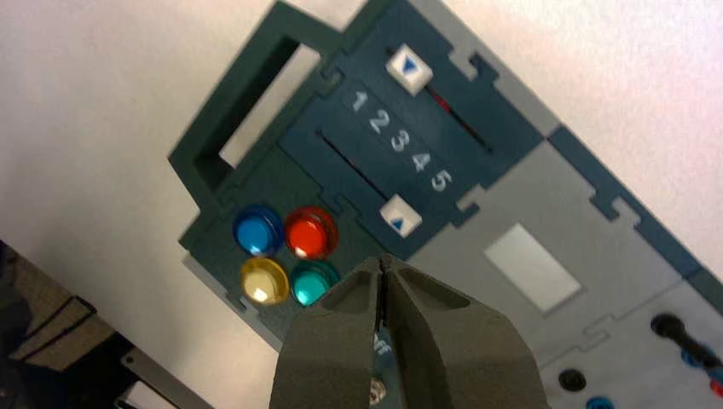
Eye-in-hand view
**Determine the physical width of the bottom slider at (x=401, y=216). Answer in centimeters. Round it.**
2 cm

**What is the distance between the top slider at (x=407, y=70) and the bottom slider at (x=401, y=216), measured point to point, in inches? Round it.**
3 in

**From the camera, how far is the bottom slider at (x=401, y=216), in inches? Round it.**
7 in

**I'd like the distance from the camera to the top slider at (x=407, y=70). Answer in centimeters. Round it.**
17 cm

